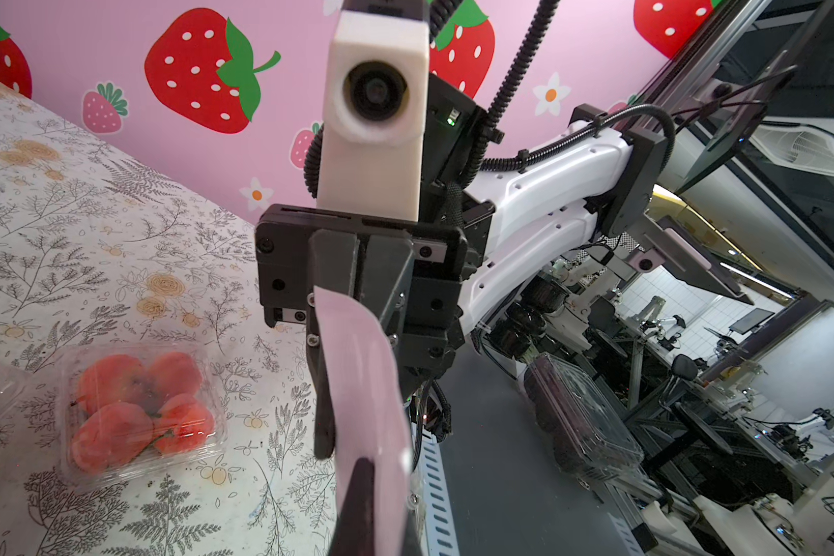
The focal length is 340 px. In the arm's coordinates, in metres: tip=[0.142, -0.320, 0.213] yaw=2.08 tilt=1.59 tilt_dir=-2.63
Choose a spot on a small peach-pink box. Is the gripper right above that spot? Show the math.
Small peach-pink box: at (142, 408)
Going straight down, the gripper lands: below the picture
Error right in the picture ≈ -0.099 m
Error up in the picture ≈ 0.112 m
Picture right, in the arm's axes = (cos(yaw), sin(yaw)) = (cos(2.08), sin(2.08)) = (-0.487, 0.873)
Picture up, in the arm's axes = (-sin(yaw), cos(yaw)) = (-0.873, -0.487)
Move = error right · picture right + error up · picture up = -0.099 · (-0.487, 0.873) + 0.112 · (-0.873, -0.487) = (-0.050, -0.141) m
Goal = tip + move = (0.142, -0.320) + (-0.050, -0.141) = (0.092, -0.461) m
Length of the move = √((-0.050)² + (-0.141)²) = 0.150 m
Lined up (within 0.02 m)? 0.150 ≥ 0.02, so no
